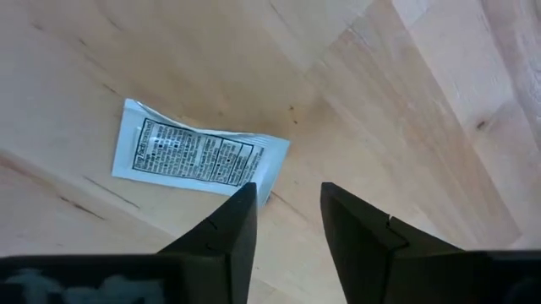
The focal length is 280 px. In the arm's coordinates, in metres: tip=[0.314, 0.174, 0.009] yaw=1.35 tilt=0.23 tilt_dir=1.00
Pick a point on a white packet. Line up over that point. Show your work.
White packet: pixel (172, 154)
Where the gripper would land: (282, 173)
Offset right in the image ≈ -0.045 m
Offset up in the image ≈ 0.015 m
Image right, in the arm's axes = (cos(yaw), sin(yaw)) = (cos(1.35), sin(1.35)) = (0.219, 0.976)
Image up, in the arm's axes = (-sin(yaw), cos(yaw)) = (-0.976, 0.219)
Move = offset right · image right + offset up · image up = -0.045 · (0.219, 0.976) + 0.015 · (-0.976, 0.219) = (-0.024, -0.041) m
Goal = tip + move = (0.314, 0.174) + (-0.024, -0.041) = (0.290, 0.133) m
Length of the move = √((-0.024)² + (-0.041)²) = 0.048 m
Lined up before moving (within 0.02 m)? 0.048 ≥ 0.02, so no
